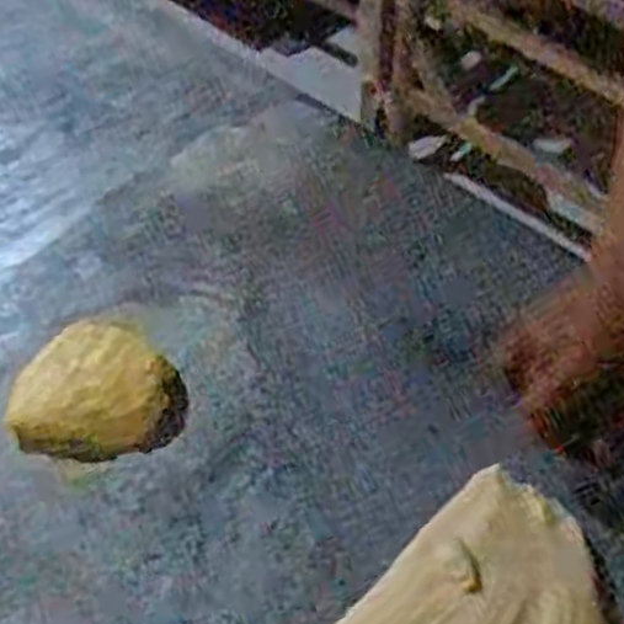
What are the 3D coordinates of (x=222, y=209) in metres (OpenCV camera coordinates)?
(-0.073, -0.081, 0.756)

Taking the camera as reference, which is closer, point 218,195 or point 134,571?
point 134,571

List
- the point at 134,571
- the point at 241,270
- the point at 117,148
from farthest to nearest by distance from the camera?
the point at 117,148 → the point at 241,270 → the point at 134,571

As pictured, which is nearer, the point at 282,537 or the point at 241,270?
the point at 282,537

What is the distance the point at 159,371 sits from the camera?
64.2 centimetres

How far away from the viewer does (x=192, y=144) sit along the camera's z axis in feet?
2.666

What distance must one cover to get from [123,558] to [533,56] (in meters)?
0.429

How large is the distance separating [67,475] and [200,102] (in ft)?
1.321

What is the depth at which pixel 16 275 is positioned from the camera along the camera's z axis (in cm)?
70.5

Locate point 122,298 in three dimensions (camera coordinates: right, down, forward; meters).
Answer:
(-0.139, -0.010, 0.686)

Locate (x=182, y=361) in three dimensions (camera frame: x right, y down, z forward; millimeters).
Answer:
(-91, 34, 655)

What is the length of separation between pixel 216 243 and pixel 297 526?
0.808 feet

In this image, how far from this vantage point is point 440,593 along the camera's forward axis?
1.780ft

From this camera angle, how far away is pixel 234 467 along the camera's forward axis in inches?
24.31

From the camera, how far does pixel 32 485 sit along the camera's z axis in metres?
0.595

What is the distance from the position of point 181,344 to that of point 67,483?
0.126 metres

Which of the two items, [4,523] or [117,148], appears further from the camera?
[117,148]

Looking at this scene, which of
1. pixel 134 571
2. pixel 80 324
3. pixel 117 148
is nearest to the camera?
pixel 134 571

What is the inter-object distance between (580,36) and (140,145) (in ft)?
1.200

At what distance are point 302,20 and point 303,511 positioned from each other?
0.997 m

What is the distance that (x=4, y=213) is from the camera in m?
0.758

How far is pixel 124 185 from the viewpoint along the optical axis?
78.3 centimetres

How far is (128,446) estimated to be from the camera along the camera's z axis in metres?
0.613
